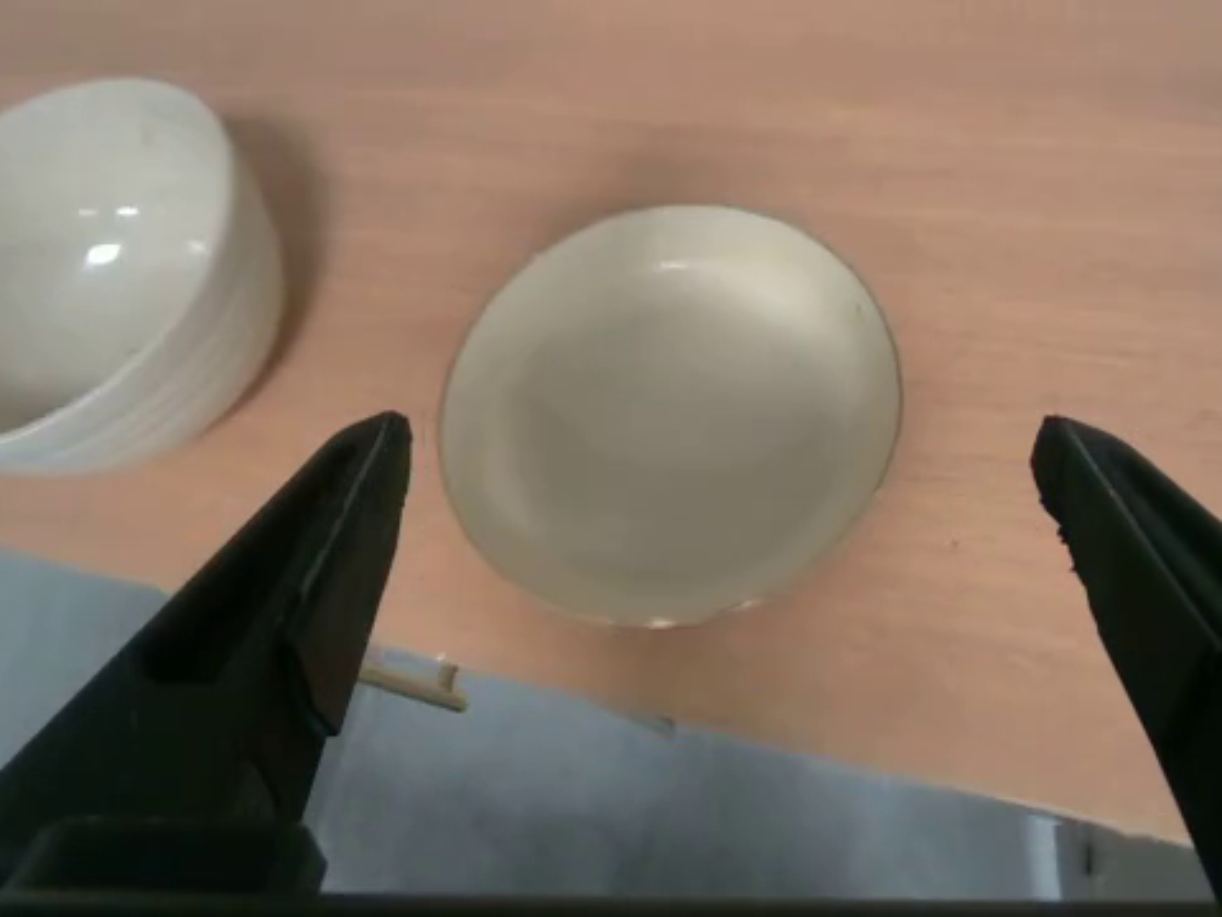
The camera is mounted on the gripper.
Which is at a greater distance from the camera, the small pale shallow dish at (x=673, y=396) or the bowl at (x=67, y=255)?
Between the small pale shallow dish at (x=673, y=396) and the bowl at (x=67, y=255), the more distant from the lens is the bowl.
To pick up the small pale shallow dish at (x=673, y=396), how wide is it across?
Measured across, the small pale shallow dish at (x=673, y=396) comes to 14.3 cm.
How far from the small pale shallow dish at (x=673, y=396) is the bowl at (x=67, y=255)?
The 3D distance between the bowl at (x=67, y=255) and the small pale shallow dish at (x=673, y=396) comes to 25.8 cm.
